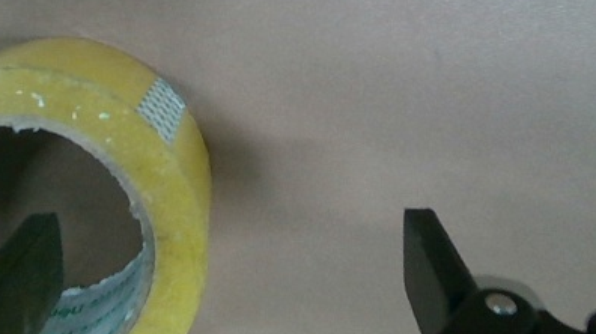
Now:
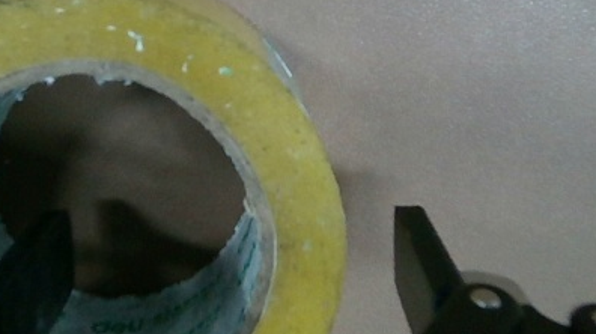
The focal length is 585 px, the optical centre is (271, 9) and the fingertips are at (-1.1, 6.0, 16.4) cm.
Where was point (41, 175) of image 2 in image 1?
out of view
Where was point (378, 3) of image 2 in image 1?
[249, 43]
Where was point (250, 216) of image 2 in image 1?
[136, 218]
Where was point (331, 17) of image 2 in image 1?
[213, 57]
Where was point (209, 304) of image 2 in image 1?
[128, 287]
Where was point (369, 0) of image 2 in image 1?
[242, 42]
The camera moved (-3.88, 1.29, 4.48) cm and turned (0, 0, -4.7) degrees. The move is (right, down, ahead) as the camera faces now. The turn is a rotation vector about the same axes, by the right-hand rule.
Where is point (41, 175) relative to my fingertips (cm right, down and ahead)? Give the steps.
In image 1: out of view, so can't triangulate
Depth ≈ 16.3 cm
Right of the camera = (x - centre x) * depth / focal length = (41 - 271) * 16.3 / 585 = -6.4 cm
Down from the camera = (y - centre y) * depth / focal length = (175 - 9) * 16.3 / 585 = 4.6 cm
From the fingertips = (right, down, depth) - fingertips = (-6.4, 4.6, 16.3) - (-1.1, 6.0, 16.4) = (-5.3, -1.4, -0.1) cm
Between the fingers? no
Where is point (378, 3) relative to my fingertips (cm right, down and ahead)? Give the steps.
In image 1: (249, 43)
Lens distortion: small
Without the rotation = (249, 43) rotated by (0, 0, 4.7) degrees = (246, 41)
Shift in x = 246 - 378 = -132 px
Pixels from centre = 246 - 271 = -25 px
Depth = (focal length * move right - pixels from centre * move ahead) / shift = (585 * (-3.88) - (-25) * 4.48) / (-132) = (-2269.8 - (-112)) / (-132) = -2157.8 / (-132) = 16.3 cm
Right of the camera = (x - centre x) * depth / focal length = (378 - 271) * 16.3 / 585 = 3.0 cm
Down from the camera = (y - centre y) * depth / focal length = (3 - 9) * 16.3 / 585 = -0.2 cm
From the fingertips = (right, down, depth) - fingertips = (3.0, -0.2, 16.3) - (-1.1, 6.0, 16.4) = (4.1, -6.2, -0.1) cm
Between the fingers? no
